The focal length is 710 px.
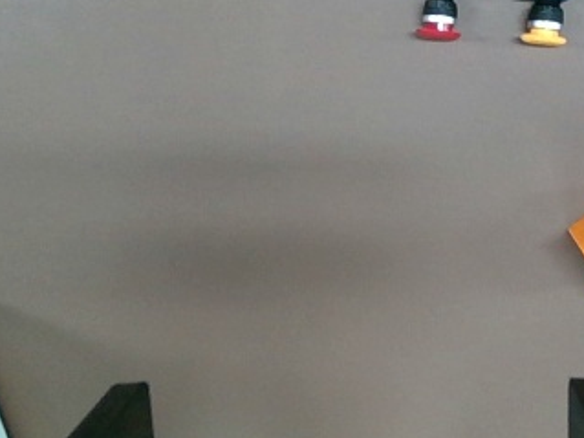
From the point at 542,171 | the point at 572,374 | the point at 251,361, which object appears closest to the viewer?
the point at 542,171

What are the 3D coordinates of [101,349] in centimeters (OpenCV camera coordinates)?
(-17.9, 12.3, 74.0)

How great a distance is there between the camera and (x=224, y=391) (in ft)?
2.380

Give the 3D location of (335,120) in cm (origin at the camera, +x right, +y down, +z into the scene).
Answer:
(4.0, -8.9, 63.5)

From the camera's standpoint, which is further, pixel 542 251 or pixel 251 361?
pixel 251 361

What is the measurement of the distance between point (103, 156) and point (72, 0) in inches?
5.65

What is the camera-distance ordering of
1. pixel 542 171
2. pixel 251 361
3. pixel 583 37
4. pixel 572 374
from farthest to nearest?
pixel 251 361
pixel 572 374
pixel 542 171
pixel 583 37

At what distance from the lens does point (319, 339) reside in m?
0.692

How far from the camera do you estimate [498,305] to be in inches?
25.48

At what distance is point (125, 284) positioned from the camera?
717 millimetres

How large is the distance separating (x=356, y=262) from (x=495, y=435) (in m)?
0.215

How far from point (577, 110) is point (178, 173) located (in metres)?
0.367

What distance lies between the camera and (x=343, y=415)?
0.708 metres

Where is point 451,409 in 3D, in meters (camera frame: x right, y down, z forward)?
(0.153, 0.181, 0.684)

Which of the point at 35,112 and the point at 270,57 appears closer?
the point at 270,57

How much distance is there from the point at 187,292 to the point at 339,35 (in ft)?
0.925

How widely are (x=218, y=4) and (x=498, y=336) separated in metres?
0.396

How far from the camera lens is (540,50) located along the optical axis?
581mm

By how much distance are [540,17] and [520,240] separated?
202 mm

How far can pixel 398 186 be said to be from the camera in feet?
2.093

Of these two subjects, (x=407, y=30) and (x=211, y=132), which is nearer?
(x=407, y=30)

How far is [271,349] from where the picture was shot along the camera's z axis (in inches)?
27.72

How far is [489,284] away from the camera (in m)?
0.644
